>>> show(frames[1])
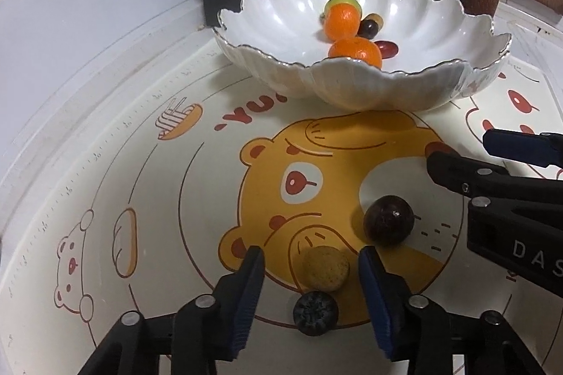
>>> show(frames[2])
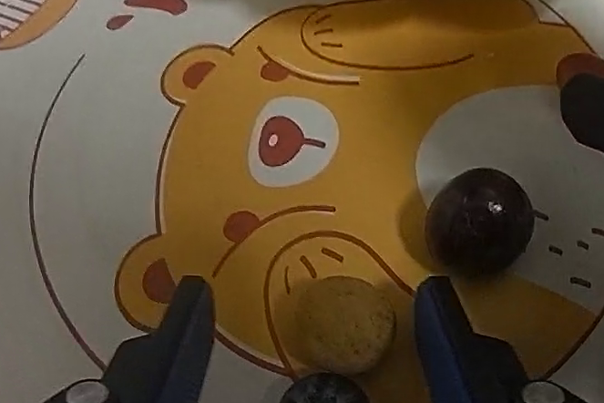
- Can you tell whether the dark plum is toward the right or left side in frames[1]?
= right
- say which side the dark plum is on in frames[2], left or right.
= right
